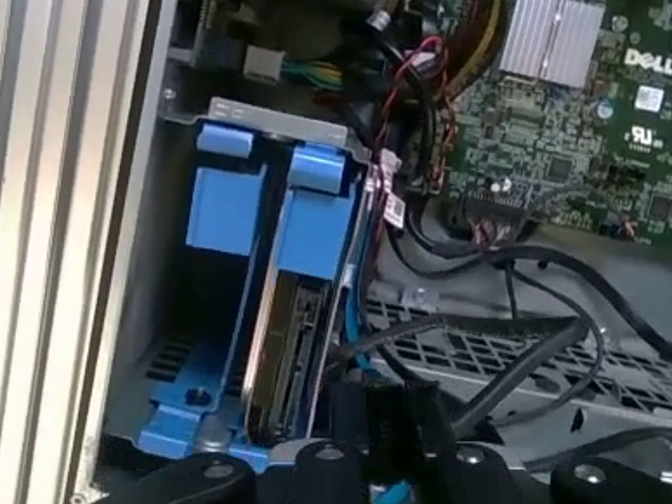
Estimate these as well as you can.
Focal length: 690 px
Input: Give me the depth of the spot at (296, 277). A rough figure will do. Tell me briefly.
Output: About 23cm from the camera.
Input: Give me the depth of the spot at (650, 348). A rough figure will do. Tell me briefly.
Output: About 38cm from the camera.
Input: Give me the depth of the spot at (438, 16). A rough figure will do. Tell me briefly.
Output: About 32cm from the camera.
